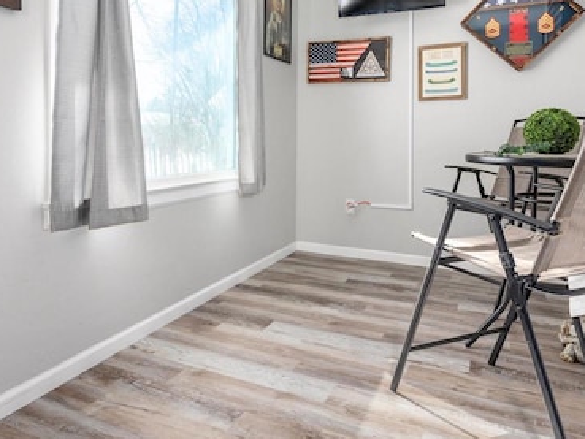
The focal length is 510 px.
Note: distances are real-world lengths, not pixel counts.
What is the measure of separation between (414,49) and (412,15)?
0.83 ft

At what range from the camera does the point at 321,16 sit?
403 centimetres

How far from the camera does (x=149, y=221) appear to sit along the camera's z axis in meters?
2.40

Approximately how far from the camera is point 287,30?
382 cm

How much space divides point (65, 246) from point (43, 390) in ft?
1.73

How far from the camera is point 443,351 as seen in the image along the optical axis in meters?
2.37

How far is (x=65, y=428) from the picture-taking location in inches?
64.7

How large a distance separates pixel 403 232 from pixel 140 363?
2451mm

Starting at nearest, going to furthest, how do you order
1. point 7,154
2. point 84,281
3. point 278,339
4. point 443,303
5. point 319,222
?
1. point 7,154
2. point 84,281
3. point 278,339
4. point 443,303
5. point 319,222

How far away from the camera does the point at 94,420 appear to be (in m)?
1.70

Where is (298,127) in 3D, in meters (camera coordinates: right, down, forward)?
(0.04, -0.77, 4.20)

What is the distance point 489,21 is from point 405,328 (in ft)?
7.41

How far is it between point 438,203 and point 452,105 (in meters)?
0.72

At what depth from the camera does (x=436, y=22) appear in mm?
3727

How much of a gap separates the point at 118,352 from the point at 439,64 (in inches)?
115

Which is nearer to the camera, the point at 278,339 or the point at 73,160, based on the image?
the point at 73,160

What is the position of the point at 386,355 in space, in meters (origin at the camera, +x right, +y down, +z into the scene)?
(0.40, 0.58, 2.31)

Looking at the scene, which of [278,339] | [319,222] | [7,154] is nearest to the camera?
[7,154]

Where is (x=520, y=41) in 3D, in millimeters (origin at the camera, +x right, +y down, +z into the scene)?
(1520, -1199, 3510)

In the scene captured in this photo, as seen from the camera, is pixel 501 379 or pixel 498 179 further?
pixel 498 179

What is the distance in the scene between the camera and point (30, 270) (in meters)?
1.76

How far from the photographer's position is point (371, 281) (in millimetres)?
3493

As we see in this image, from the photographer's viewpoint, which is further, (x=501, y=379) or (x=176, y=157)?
(x=176, y=157)
